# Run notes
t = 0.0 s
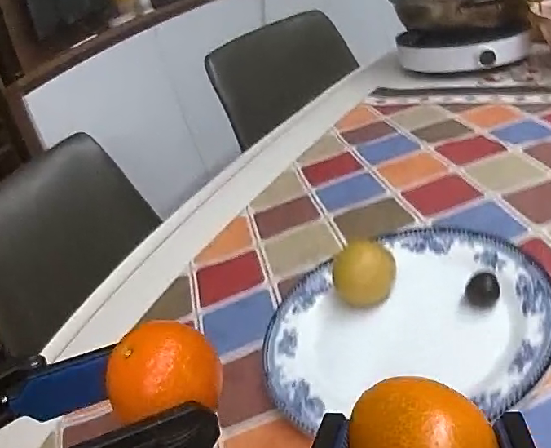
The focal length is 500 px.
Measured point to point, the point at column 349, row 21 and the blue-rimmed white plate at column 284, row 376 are 170 cm apart.
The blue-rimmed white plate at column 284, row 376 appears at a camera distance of 34 cm.
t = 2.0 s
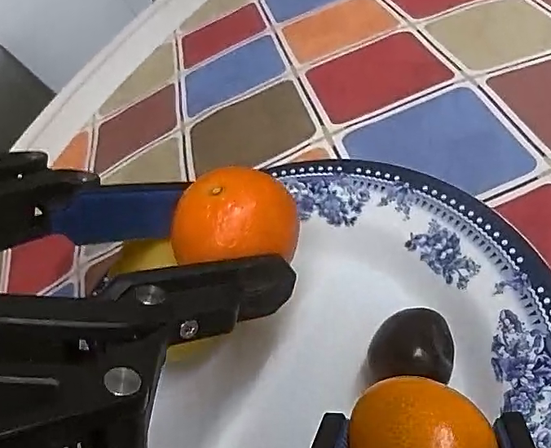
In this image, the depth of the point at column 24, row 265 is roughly 30 cm.
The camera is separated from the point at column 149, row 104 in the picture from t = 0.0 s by 119 cm.
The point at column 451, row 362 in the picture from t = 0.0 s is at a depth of 30 cm.
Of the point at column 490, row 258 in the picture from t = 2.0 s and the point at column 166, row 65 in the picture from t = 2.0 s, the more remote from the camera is the point at column 166, row 65 in the picture from t = 2.0 s.
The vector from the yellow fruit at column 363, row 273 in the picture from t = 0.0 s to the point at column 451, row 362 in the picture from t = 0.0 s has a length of 9 cm.
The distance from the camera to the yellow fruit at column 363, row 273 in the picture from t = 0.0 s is 36 cm.
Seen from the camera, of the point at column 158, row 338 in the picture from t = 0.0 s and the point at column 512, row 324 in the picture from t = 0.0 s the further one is the point at column 512, row 324 in the picture from t = 0.0 s.
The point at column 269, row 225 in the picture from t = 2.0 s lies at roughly 14 cm from the camera.
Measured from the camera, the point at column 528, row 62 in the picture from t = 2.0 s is 22 cm away.
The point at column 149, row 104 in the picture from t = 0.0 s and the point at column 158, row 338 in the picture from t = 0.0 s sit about 113 cm from each other.
